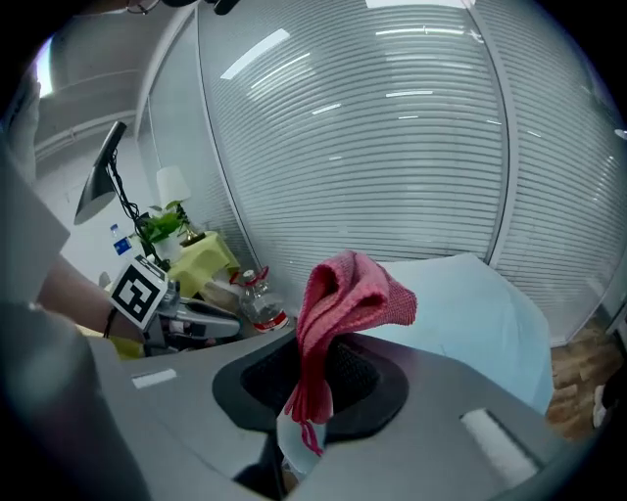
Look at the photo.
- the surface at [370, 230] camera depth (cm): 49.8
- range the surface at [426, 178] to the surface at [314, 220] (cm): 40.5
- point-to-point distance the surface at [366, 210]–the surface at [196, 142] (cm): 95.6
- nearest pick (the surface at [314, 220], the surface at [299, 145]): surface at [299, 145]
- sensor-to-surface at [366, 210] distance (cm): 46.9
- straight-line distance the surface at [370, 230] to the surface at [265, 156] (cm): 48.7
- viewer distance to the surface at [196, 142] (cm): 57.7
